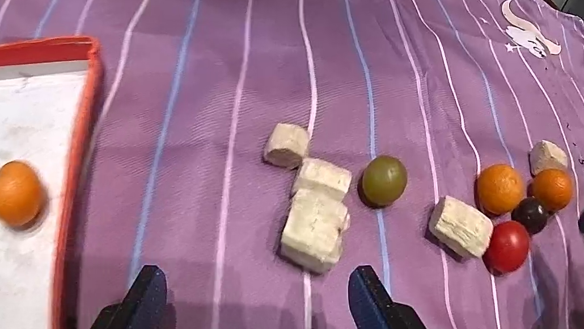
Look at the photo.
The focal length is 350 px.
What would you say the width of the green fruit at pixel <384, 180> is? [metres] The green fruit at pixel <384, 180>: about 0.031 metres.
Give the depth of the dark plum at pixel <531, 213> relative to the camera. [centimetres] The dark plum at pixel <531, 213> sits about 18.3 centimetres away.
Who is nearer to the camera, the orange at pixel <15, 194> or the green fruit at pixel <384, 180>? Going with the orange.
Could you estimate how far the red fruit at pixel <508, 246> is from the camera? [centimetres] That's 16.5 centimetres.
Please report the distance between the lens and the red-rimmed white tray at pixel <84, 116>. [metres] 0.163 metres, roughly.
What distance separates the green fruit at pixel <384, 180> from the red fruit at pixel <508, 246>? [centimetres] Somewhere around 9.1 centimetres.
